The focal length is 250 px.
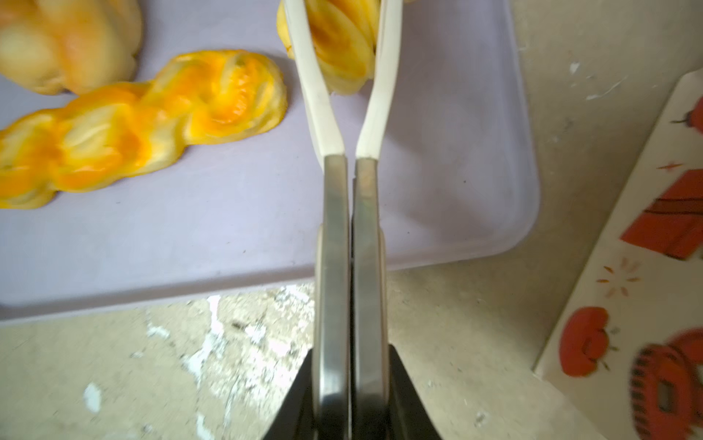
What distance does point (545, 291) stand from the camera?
16.0 cm

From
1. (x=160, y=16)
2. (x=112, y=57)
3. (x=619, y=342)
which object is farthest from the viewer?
(x=160, y=16)

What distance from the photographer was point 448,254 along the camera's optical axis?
6.20 inches

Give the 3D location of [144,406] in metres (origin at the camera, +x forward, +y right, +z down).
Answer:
(0.163, -0.137, 0.116)

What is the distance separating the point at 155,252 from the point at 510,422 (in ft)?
0.831

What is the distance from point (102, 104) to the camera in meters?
0.137

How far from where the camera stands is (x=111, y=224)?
0.166 meters

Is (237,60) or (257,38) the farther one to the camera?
(257,38)

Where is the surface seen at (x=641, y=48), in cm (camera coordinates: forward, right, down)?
(16.5, 19.7, -10.7)

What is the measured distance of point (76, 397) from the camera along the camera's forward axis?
0.165 metres

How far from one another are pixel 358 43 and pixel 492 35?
0.364 ft

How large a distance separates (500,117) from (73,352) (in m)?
0.321

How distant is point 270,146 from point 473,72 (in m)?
0.142

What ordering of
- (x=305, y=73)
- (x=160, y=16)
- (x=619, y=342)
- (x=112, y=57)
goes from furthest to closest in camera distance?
1. (x=160, y=16)
2. (x=112, y=57)
3. (x=619, y=342)
4. (x=305, y=73)

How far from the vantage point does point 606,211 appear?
161 mm

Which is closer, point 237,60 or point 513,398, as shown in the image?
point 237,60

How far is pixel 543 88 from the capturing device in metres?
0.165

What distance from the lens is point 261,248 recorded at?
16.2cm

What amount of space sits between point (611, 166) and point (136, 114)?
0.295m

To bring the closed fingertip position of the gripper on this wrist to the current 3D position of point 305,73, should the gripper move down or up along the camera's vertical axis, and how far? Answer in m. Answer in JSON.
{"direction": "up", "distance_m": 0.096}

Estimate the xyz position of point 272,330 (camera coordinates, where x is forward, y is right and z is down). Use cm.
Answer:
(16.3, -5.1, 6.8)

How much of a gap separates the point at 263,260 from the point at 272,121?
0.275ft

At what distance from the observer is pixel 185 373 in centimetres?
16.4

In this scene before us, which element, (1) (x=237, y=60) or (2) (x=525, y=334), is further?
(2) (x=525, y=334)

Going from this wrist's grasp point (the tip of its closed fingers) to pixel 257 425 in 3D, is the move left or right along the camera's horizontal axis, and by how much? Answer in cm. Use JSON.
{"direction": "left", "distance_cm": 6.1}

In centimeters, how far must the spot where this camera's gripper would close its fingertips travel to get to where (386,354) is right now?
3.7

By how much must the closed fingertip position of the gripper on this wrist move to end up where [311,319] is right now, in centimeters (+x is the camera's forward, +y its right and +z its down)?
(6.7, -2.6, 1.1)
